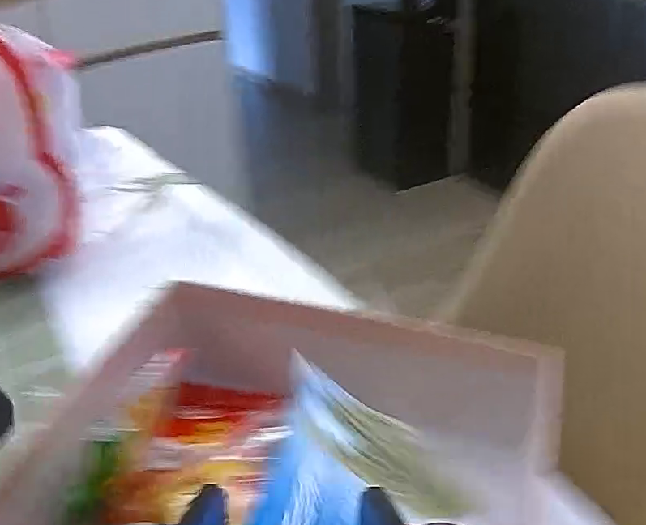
Q1. Measure how far the spot at pixel (186, 112) and the pink box @ (363, 329) are from each other. Tell me briefly.
A1. Best guess: 51.7 inches.

Q2. Is the spot at pixel (558, 59) nearer the camera than the spot at pixel (511, 452), or is it the reverse? Tell me briefly.
A2. I'd say the spot at pixel (511, 452).

Q3. The pink box @ (363, 329) closer than 5 inches to the lens?
A3. No.

Q4. Need to know if the spot at pixel (186, 112) is further from the camera than the spot at pixel (241, 16).
A4. No.

Q5. Work out how far the spot at pixel (597, 81) is from the camera's viewpoint. Tell me briefly.
A5. About 69.5 inches.

